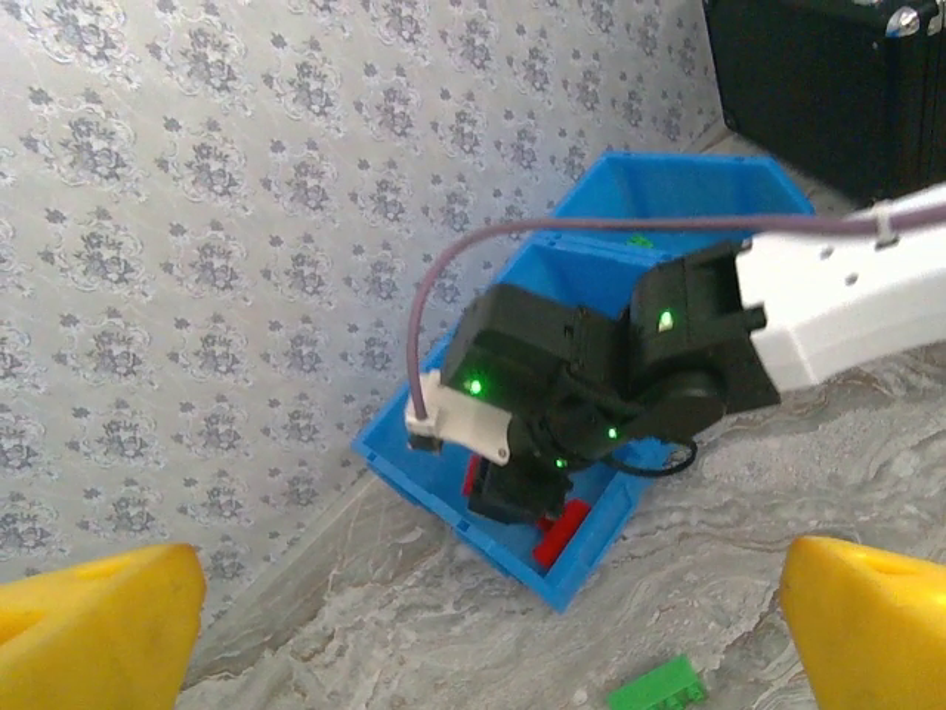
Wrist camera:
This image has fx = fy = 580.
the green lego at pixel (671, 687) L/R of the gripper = right
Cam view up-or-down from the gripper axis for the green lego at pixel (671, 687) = down
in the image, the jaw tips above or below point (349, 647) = above
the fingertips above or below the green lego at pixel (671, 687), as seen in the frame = above
